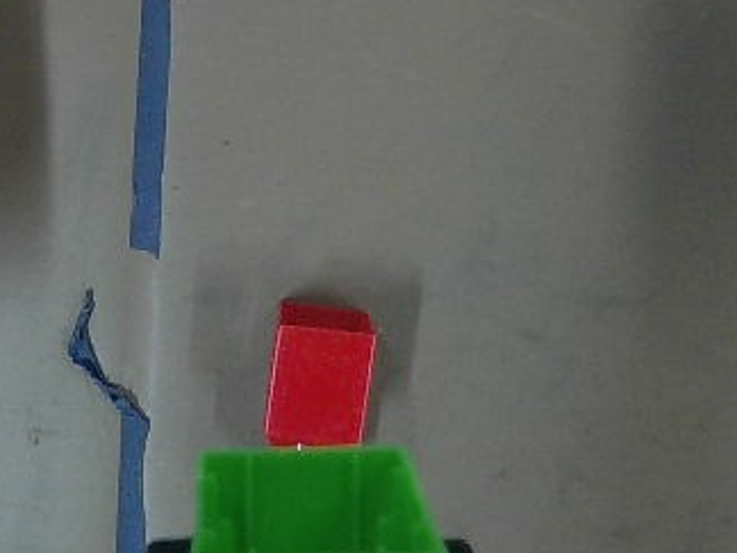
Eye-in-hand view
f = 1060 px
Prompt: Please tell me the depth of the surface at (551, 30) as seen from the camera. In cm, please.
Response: 34.5

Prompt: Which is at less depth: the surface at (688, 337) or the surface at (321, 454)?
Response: surface at (321, 454)

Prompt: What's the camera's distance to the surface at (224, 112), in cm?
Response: 34.1

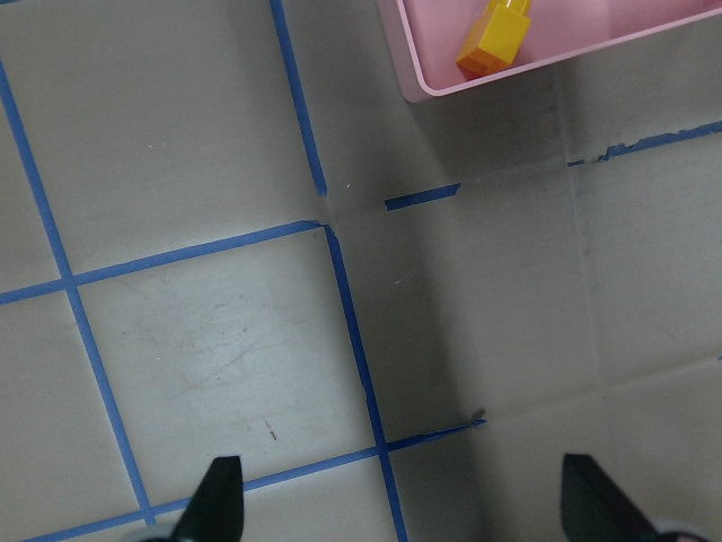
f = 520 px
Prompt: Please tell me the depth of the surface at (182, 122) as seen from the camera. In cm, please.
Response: 46.3

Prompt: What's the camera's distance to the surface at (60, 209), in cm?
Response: 46.4

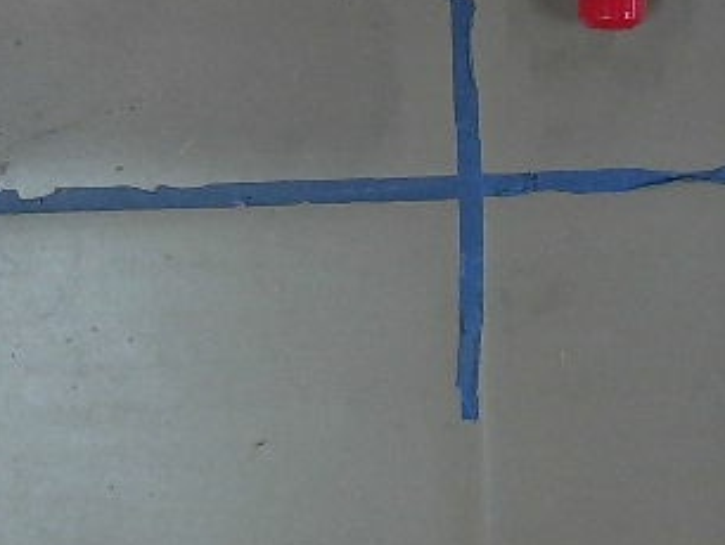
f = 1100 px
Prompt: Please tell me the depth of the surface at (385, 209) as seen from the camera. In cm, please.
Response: 46.6

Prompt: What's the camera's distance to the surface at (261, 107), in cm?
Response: 45.9

